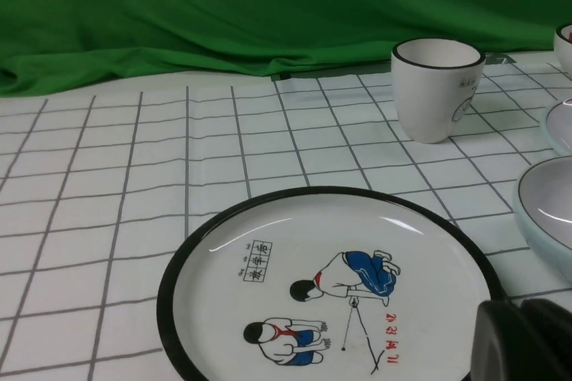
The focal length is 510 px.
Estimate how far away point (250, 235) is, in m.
0.345
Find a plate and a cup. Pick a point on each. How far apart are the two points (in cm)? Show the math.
Plate: pixel (327, 285), depth ≈ 31.2 cm
Cup: pixel (444, 76), depth ≈ 41.3 cm
Offset in the image plane ≈ 18.2 cm
Depth offset = 41.3 − 31.2 = 10.1 cm
Distance = √(offset in the image plane² + depth offset²) = √(18.2² + 10.1²) = 20.8 cm
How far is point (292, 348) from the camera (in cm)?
27.3
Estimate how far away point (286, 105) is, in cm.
53.5
